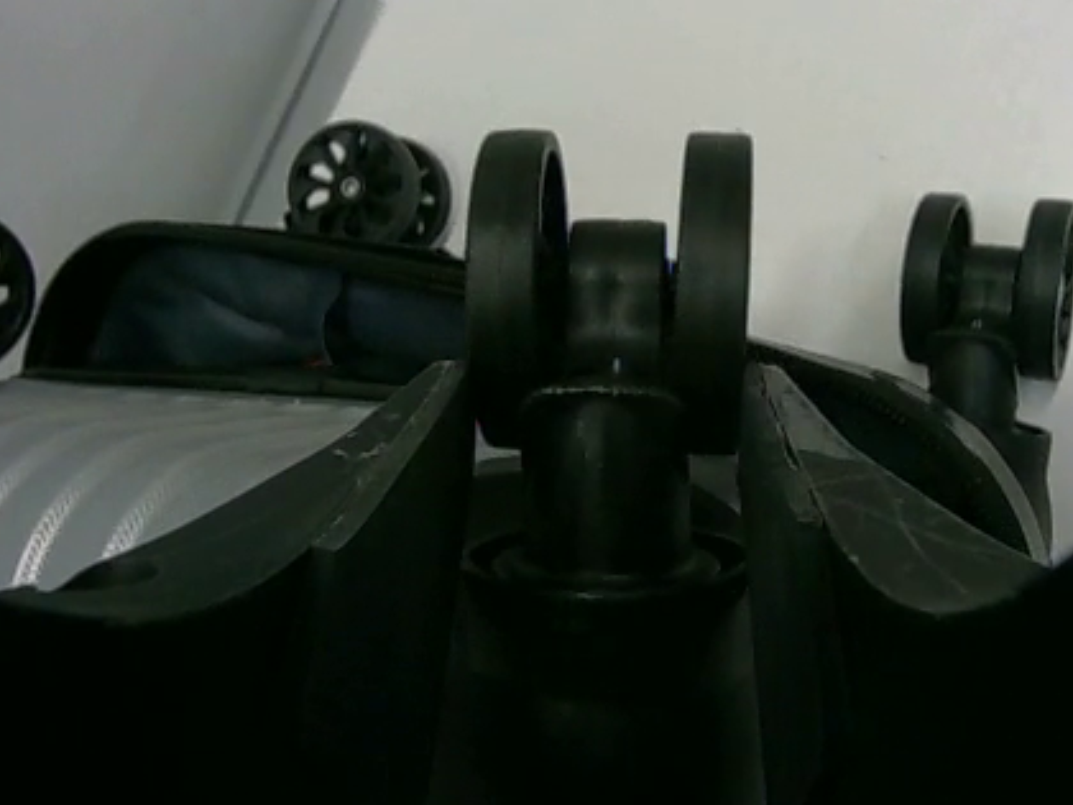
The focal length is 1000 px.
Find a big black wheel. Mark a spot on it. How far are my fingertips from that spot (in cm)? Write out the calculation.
Where the fingertips would meet: pixel (601, 387), depth ≈ 14.9 cm
Big black wheel: pixel (517, 192), depth ≈ 14.6 cm
Forward = object depth - fingertip depth = 14.6 - 14.9 = -0.3 cm
Right of the fingertips ≈ -1.2 cm
Down from the fingertips ≈ -2.9 cm
Straight-line distance = √(forward² + right² + down²) = √((-0.3)² + (-1.2)² + (-2.9)²) = 3.2 cm
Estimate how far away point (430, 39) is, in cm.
42.8
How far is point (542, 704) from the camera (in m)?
0.133
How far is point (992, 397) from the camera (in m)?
0.263
